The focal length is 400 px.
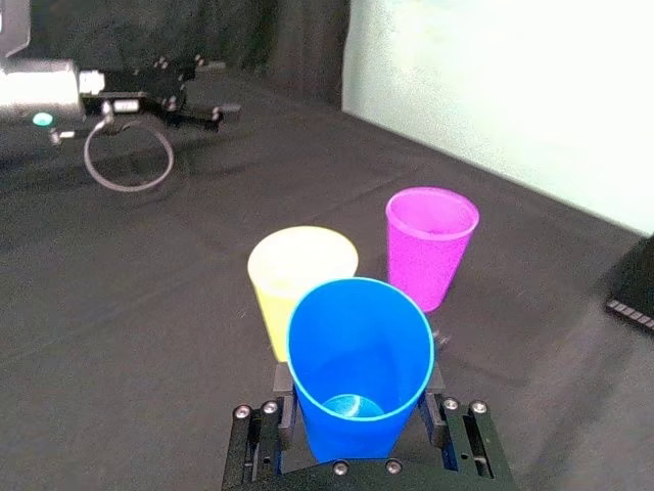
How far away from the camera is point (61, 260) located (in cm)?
35.9

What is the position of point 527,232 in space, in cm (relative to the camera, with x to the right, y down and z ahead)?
(20.2, -2.0, 41.0)

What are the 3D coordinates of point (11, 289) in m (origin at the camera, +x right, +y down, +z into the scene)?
(-0.263, 0.031, 0.329)

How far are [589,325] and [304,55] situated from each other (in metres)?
0.830

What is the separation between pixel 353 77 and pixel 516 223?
0.722m

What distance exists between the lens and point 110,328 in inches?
11.78

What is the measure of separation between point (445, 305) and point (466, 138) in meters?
0.594

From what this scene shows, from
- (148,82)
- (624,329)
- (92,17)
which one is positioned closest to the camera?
(624,329)

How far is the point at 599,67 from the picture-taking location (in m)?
0.598

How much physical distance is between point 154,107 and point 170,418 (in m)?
0.303

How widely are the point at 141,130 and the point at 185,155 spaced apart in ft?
0.396

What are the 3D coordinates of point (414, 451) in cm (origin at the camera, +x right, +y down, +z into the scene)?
(4.9, 11.6, 23.3)

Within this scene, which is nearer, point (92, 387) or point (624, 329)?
point (92, 387)

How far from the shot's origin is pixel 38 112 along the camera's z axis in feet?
1.200

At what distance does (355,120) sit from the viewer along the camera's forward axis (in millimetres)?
648

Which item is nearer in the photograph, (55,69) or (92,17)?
(55,69)

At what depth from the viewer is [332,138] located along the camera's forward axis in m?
0.589

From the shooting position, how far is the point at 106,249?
0.374 meters

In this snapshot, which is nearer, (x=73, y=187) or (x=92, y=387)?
(x=92, y=387)

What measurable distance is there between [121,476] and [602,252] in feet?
1.414

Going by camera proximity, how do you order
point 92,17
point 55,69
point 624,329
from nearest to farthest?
point 624,329
point 55,69
point 92,17

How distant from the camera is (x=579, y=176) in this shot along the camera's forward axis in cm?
67.9

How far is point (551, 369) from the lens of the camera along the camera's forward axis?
28.0cm
